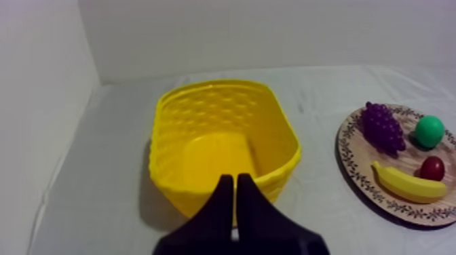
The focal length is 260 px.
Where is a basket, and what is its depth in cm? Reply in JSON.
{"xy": [203, 102], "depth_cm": 47.7}
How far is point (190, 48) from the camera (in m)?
0.670
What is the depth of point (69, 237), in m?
0.350
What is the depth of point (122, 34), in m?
0.629
